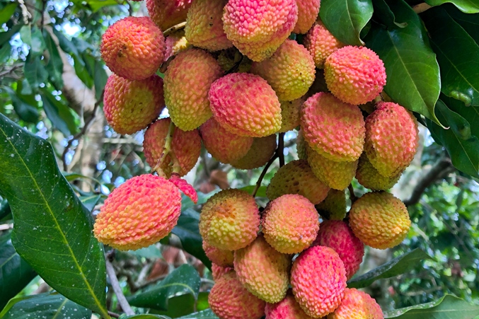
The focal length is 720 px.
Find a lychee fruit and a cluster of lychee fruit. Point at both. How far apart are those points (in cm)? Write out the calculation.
Lychee fruit: pixel (139, 213), depth ≈ 28.4 cm
Cluster of lychee fruit: pixel (235, 111), depth ≈ 28.6 cm
Gap across the image ≈ 5.5 cm
Depth gap = 28.6 − 28.4 = 0.2 cm
Distance = √(gap across the image² + depth gap²) = √(5.5² + 0.2²) = 5.5 cm
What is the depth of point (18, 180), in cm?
29.9
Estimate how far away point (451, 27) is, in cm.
31.4
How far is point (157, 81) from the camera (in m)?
0.32
